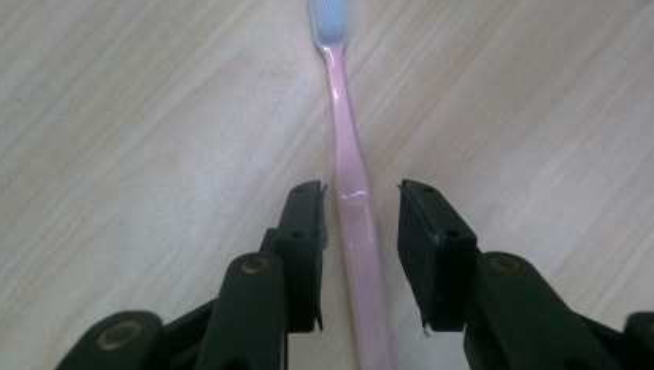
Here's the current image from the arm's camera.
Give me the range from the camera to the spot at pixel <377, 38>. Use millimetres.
Its depth is about 131 millimetres.

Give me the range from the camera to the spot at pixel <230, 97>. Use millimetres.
Its depth is about 128 millimetres.

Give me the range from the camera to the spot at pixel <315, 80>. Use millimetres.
Its depth is about 130 millimetres.

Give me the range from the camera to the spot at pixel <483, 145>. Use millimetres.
Its depth is about 136 millimetres.

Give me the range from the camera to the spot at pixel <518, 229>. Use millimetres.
Its depth is about 137 millimetres.

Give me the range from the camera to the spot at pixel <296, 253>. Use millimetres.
Its depth is about 70 millimetres.

